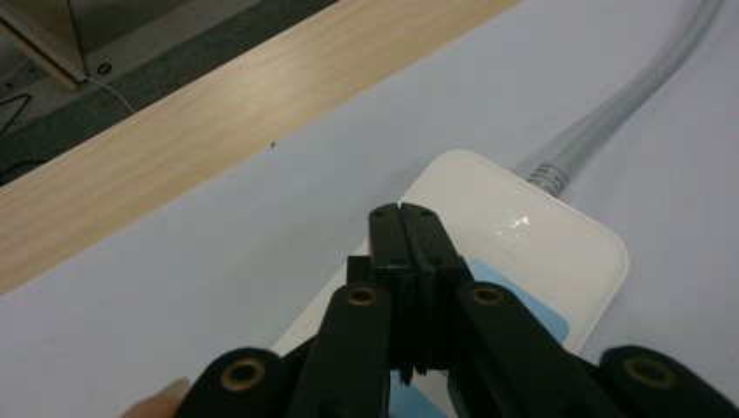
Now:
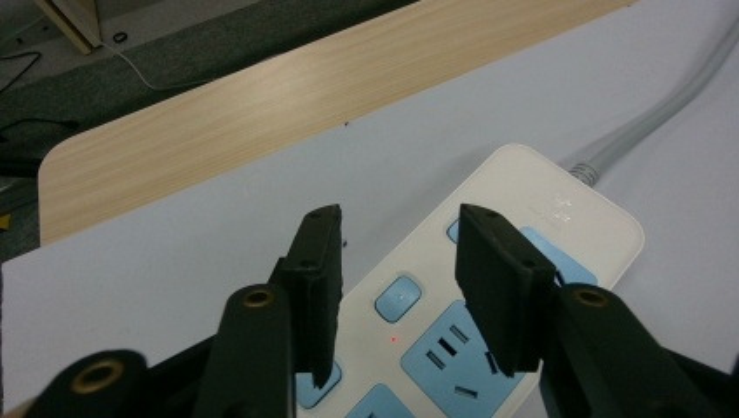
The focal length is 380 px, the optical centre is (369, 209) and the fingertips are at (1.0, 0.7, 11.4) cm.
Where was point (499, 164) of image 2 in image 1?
[437, 179]
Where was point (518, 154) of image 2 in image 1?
[460, 162]
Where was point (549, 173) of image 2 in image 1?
[500, 183]
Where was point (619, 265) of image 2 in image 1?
[598, 302]
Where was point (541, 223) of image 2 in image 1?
[492, 253]
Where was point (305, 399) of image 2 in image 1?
out of view
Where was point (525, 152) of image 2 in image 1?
[469, 159]
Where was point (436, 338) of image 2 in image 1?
out of view
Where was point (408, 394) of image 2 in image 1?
out of view
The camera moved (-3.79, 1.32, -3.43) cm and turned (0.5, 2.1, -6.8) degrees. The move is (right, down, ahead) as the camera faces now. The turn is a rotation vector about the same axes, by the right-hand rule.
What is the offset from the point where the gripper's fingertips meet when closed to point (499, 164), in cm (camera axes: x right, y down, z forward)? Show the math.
Match in image 1: (437, 179)
Lens distortion: small
With the camera's turn undone = (437, 179) rotated by (-0.5, -2.1, 6.8) degrees = (426, 190)
Parallax in x = 426 − 499 = -73 px
Pixels from centre = 426 − 369 = 57 px
Depth = (focal length × move right − pixels from centre × move ahead) / parallax = (380 × (-3.79) − 57 × (-3.43)) / (-73) = (-1440.2 − (-195.51)) / (-73) = -1244.69 / (-73) = 17.1 cm
Right of the camera = (x − centre x) × depth / focal length = (499 − 369) × 17.1 / 380 = 5.8 cm
Down from the camera = (y − centre y) × depth / focal length = (164 − 209) × 17.1 / 380 = -2.0 cm
From the fingertips = (right, down, depth) − fingertips = (5.8, -2.0, 17.1) − (1.0, 0.7, 11.4) = (4.8, -2.7, 5.7) cm
Between the fingers? no
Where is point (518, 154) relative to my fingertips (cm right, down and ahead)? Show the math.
Match in image 1: (460, 162)
Lens distortion: small
With the camera's turn undone = (460, 162) rotated by (-0.5, -2.1, 6.8) degrees = (450, 176)
Parallax in x = 450 − 518 = -68 px
Pixels from centre = 450 − 369 = 81 px
Depth = (focal length × move right − pixels from centre × move ahead) / parallax = (380 × (-3.79) − 81 × (-3.43)) / (-68) = (-1440.2 − (-277.83)) / (-68) = -1162.37 / (-68) = 17.1 cm
Right of the camera = (x − centre x) × depth / focal length = (518 − 369) × 17.1 / 380 = 6.7 cm
Down from the camera = (y − centre y) × depth / focal length = (154 − 209) × 17.1 / 380 = -2.5 cm
From the fingertips = (right, down, depth) − fingertips = (6.7, -2.5, 17.1) − (1.0, 0.7, 11.4) = (5.7, -3.2, 5.7) cm
Between the fingers? no
